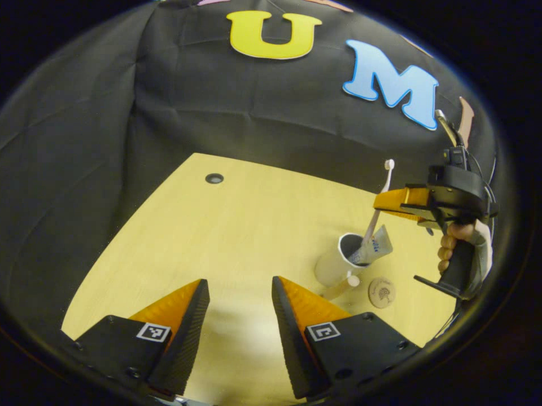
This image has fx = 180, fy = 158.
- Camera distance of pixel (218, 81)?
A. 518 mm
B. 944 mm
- A
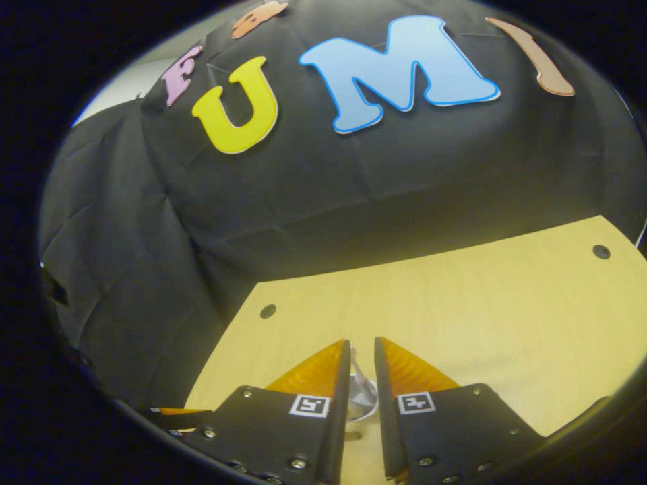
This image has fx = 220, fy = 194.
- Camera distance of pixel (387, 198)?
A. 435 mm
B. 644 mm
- A
